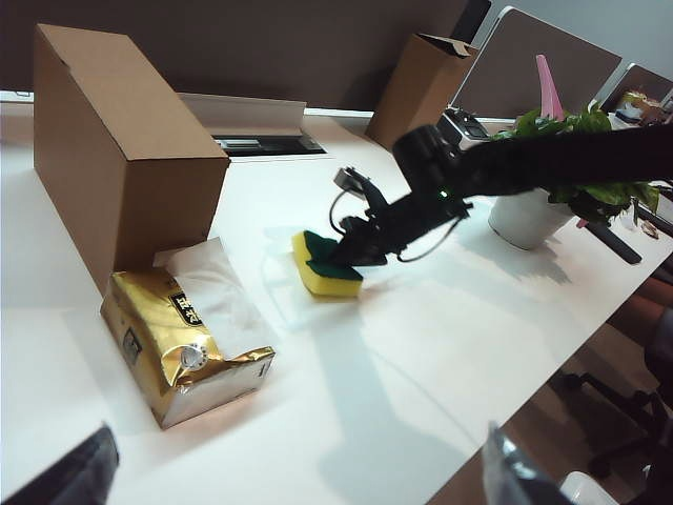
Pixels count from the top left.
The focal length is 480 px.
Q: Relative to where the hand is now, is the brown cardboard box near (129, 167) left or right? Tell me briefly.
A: Left for the brown cardboard box near (129, 167).
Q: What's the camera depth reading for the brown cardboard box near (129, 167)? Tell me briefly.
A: I'd estimate 375 mm.
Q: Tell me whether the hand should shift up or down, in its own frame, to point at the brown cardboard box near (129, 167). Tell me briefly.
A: Go down.
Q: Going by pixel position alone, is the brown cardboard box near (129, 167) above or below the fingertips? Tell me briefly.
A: In the photo, the brown cardboard box near (129, 167) is above the fingertips.
